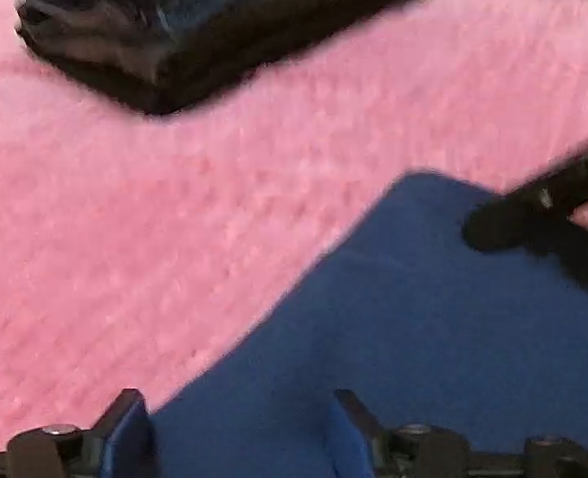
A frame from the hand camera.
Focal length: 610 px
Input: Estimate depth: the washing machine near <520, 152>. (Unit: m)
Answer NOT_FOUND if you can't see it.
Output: NOT_FOUND
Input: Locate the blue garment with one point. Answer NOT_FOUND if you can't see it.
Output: <533, 389>
